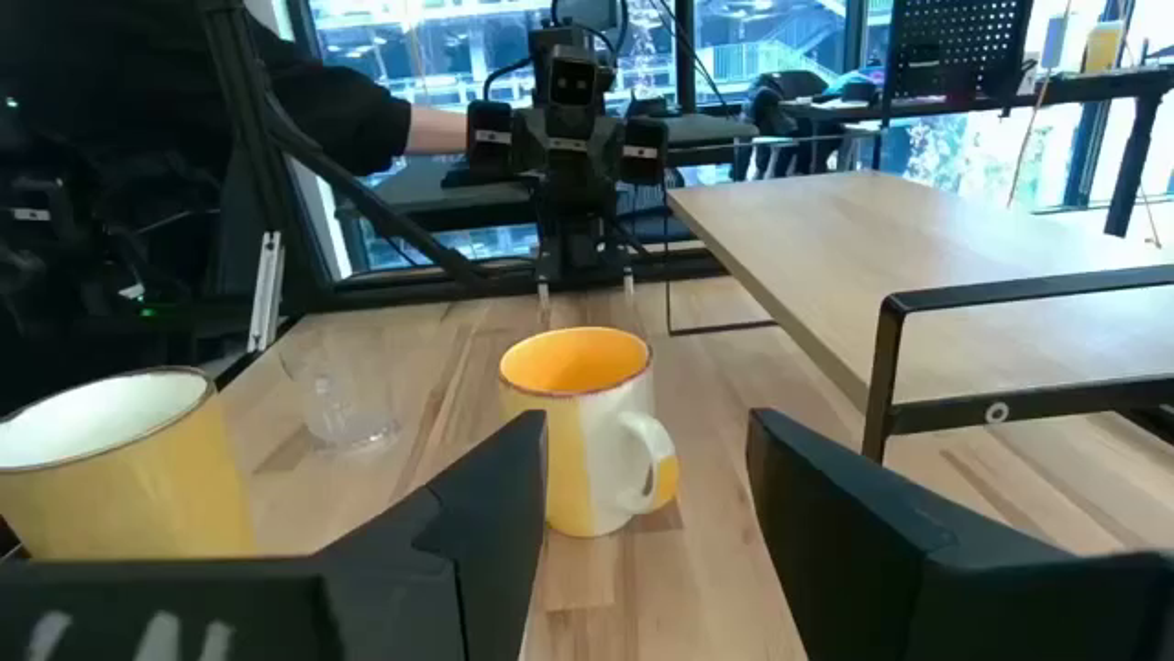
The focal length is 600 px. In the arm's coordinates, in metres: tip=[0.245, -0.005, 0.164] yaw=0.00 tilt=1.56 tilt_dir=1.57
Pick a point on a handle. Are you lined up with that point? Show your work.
Handle: pixel (646, 430)
Going straight down, the gripper lands: below the image
Gap right in the image: about 0.007 m
Gap up in the image: about 0.160 m
Image right, in the arm's axes = (cos(yaw), sin(yaw)) = (cos(0.00), sin(0.00)) = (1.000, 0.000)
Image up, in the arm's axes = (-sin(yaw), cos(yaw)) = (0.000, 1.000)
Move = gap right * image right + gap up * image up = 0.007 * (1.000, 0.000) + 0.160 * (0.000, 1.000) = (0.007, 0.160) m
Target = tip + move = (0.245, -0.005) + (0.007, 0.160) = (0.252, 0.155) m
Distance to move = sqrt(0.007^2 + 0.160^2) = 0.160 m
Lined up (within 0.02 m)? 0.160 >= 0.02, so no
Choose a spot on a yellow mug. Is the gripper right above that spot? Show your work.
Yellow mug: pixel (576, 369)
Going straight down, the gripper lands: below the image
Gap right in the image: about -0.030 m
Gap up in the image: about 0.246 m
Image right, in the arm's axes = (cos(yaw), sin(yaw)) = (cos(0.00), sin(0.00)) = (1.000, 0.000)
Image up, in the arm's axes = (-sin(yaw), cos(yaw)) = (0.000, 1.000)
Move = gap right * image right + gap up * image up = -0.030 * (1.000, 0.000) + 0.246 * (0.000, 1.000) = (-0.030, 0.246) m
Target = tip + move = (0.245, -0.005) + (-0.030, 0.246) = (0.215, 0.241) m
Distance to move = sqrt((-0.030)^2 + 0.246^2) = 0.248 m
Lined up (within 0.02 m)? 0.248 >= 0.02, so no
